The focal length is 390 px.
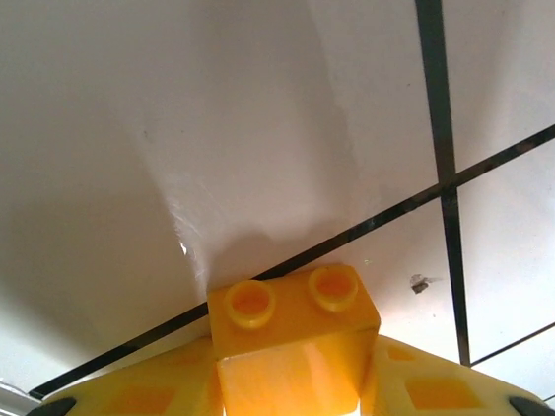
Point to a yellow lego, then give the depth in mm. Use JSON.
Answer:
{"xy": [289, 354], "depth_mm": 74}

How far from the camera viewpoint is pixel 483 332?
12.8 centimetres

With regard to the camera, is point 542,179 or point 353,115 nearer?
point 353,115

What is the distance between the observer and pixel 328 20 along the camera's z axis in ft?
0.170

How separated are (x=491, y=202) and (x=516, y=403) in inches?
1.66

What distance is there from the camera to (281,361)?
2.94 inches

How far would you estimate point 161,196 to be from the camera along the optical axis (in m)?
0.061

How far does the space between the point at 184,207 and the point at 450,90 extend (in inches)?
1.88

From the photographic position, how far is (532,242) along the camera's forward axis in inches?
3.99

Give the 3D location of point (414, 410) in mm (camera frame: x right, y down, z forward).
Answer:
(21, 32, 60)

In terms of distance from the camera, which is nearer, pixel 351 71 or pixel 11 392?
pixel 351 71

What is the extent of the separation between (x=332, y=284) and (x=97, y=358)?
0.169ft

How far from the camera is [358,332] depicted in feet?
0.246

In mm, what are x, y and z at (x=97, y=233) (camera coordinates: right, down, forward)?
(-29, 4, 62)

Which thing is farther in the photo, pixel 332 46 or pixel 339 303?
pixel 339 303

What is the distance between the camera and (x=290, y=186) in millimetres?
67

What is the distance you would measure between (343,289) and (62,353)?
0.057m

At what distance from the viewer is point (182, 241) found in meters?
0.068
